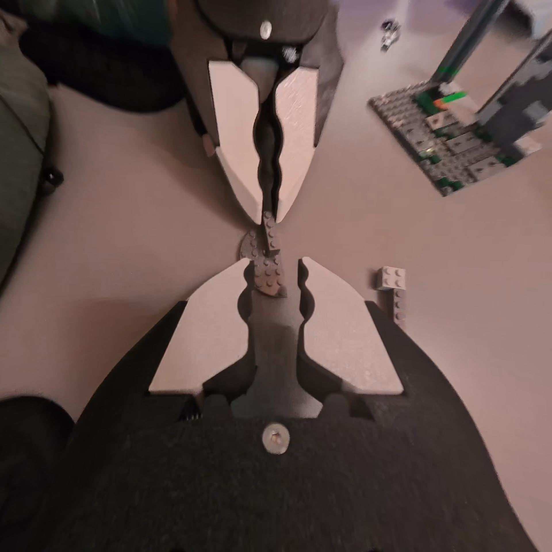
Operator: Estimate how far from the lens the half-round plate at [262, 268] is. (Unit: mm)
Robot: It's 178 mm away.
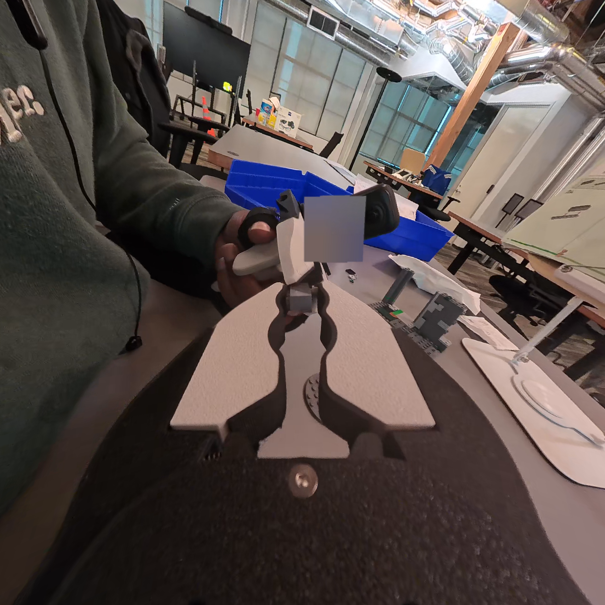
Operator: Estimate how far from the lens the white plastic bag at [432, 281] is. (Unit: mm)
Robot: It's 548 mm away.
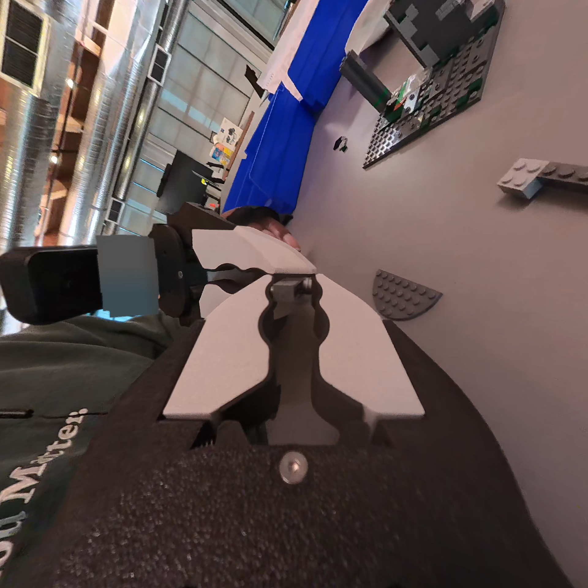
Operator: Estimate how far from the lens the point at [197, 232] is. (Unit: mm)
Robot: It's 167 mm away.
